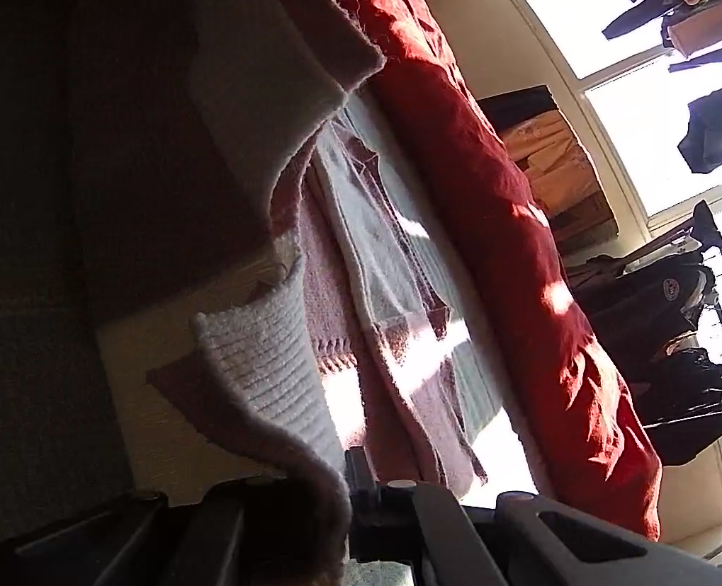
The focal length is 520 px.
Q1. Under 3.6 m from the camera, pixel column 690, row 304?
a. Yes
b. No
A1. a

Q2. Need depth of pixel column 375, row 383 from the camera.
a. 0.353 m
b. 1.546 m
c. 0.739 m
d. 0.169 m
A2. a

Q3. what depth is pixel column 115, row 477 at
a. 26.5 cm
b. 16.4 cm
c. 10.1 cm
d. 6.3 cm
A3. b

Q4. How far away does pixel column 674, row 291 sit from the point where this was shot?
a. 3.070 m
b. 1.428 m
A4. b

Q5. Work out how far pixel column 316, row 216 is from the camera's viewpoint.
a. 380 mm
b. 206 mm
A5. a

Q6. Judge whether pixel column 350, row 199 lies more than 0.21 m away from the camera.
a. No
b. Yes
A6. b

